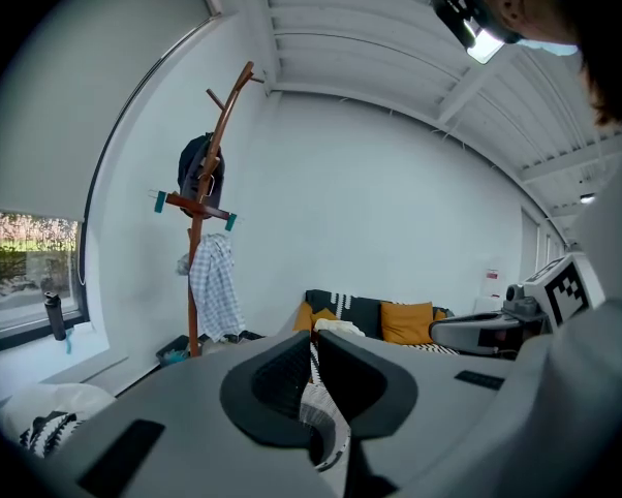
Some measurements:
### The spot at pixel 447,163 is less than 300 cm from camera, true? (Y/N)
Y

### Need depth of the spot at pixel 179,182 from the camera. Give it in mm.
about 421 mm

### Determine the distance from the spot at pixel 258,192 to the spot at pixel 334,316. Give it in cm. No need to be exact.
about 126 cm

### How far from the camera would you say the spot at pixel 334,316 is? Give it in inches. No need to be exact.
about 45 in

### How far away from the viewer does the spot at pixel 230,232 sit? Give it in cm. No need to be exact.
about 134 cm

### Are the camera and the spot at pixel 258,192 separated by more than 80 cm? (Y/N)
Y

